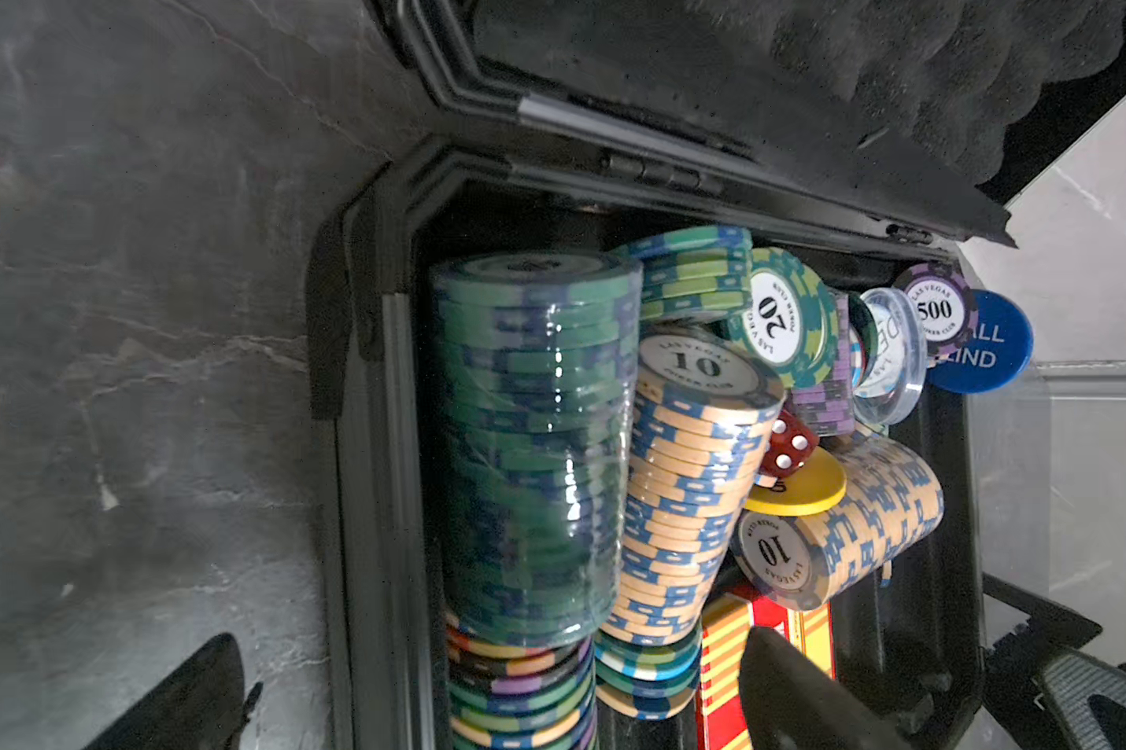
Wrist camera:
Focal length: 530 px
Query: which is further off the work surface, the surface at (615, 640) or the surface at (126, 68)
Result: The surface at (615, 640).
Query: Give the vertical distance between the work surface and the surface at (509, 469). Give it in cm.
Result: Around 5.7 centimetres.
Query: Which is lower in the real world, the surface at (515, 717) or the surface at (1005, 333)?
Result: The surface at (515, 717).
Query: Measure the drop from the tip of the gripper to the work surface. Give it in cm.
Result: Around 4.9 centimetres.
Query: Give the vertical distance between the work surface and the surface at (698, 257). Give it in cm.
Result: Around 5.9 centimetres.
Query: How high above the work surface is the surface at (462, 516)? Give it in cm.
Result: Around 4.6 centimetres.
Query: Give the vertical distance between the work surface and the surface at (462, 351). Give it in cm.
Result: Around 5.5 centimetres.
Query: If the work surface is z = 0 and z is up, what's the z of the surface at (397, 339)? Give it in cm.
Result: Around 5.0 centimetres.
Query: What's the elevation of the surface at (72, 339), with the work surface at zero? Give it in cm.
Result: Around 0.0 centimetres.
